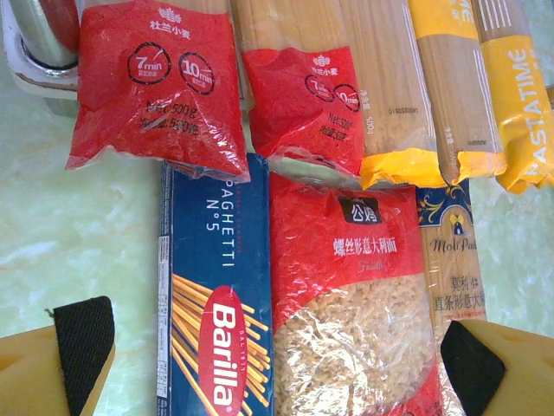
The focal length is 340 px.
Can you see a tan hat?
No.
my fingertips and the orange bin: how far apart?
Not in this picture.
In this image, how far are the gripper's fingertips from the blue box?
13.2 centimetres.
